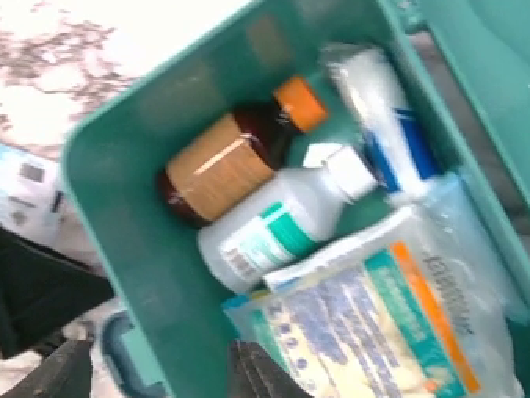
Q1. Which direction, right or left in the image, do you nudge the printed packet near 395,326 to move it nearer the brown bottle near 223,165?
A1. left

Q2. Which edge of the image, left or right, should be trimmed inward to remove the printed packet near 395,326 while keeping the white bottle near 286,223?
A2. right

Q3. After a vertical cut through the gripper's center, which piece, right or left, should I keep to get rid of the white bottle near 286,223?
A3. left

